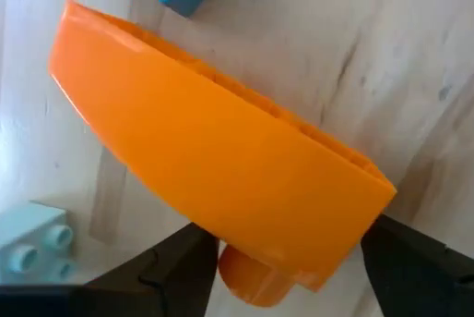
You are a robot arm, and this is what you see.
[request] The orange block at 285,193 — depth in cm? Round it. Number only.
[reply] 7
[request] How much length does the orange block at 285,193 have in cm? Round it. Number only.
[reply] 9
